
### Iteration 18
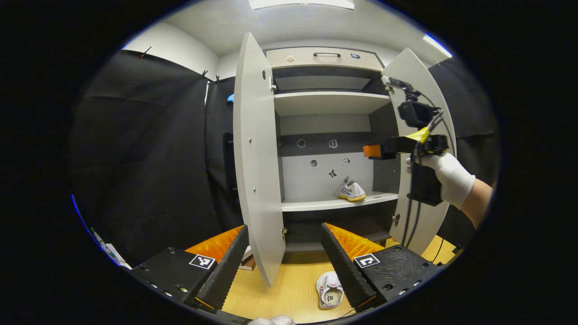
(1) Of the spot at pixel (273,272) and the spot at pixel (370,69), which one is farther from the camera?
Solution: The spot at pixel (370,69).
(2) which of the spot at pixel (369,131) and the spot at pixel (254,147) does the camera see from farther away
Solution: The spot at pixel (369,131).

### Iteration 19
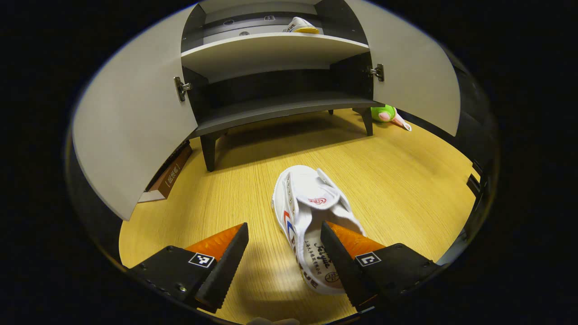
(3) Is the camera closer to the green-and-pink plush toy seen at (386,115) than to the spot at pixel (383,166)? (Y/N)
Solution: N.
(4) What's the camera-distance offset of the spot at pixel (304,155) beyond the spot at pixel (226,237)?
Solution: 0.217 m.
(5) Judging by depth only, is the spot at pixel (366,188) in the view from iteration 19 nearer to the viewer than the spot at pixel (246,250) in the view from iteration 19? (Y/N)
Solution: N.

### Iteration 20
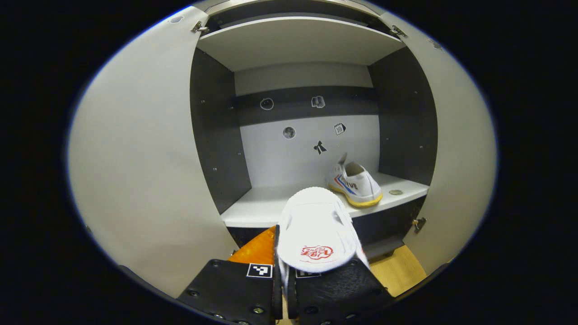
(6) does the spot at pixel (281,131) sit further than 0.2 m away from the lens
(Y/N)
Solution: Y.
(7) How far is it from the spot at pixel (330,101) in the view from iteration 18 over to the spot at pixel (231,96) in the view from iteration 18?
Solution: 0.798 m.

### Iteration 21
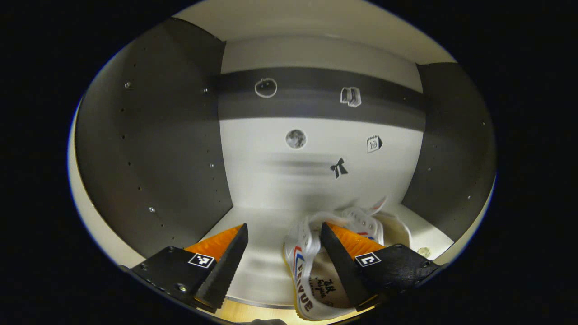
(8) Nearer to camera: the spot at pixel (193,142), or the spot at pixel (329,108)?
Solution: The spot at pixel (193,142).

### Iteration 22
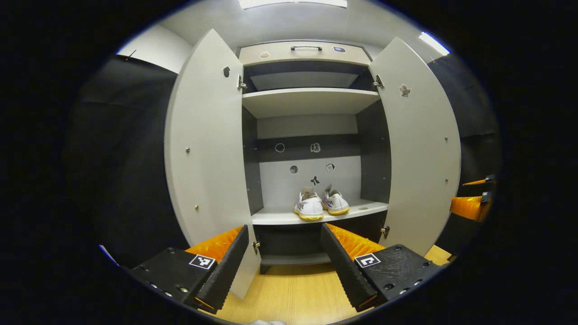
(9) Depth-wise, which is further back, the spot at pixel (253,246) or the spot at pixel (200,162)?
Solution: The spot at pixel (253,246).
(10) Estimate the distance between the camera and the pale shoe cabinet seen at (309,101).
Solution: 0.471 m.
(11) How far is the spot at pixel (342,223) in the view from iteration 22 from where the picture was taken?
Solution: 0.610 m.
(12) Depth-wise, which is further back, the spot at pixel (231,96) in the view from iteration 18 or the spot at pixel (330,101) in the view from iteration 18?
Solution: The spot at pixel (231,96) in the view from iteration 18.
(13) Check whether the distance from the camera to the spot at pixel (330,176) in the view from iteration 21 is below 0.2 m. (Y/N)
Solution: N.
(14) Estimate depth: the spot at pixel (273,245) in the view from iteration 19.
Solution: 0.163 m.
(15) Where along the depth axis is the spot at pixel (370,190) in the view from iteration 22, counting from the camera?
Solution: 0.531 m.
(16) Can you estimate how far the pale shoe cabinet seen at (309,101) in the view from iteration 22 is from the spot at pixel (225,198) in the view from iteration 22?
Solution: 0.443 m.
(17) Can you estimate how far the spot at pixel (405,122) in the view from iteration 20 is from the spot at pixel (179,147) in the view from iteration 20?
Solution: 0.488 m.
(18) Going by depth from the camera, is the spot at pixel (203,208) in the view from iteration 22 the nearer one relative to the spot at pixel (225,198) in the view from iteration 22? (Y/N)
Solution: Y.
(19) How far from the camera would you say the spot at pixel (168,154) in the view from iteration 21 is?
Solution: 0.135 m.
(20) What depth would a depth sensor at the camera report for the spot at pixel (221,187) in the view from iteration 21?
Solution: 0.285 m.
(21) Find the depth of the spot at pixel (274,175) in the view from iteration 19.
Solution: 0.284 m.
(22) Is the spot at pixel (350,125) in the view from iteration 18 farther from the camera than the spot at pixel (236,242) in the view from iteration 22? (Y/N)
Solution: Y.
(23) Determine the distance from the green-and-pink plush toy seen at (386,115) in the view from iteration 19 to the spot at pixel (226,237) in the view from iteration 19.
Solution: 0.544 m.
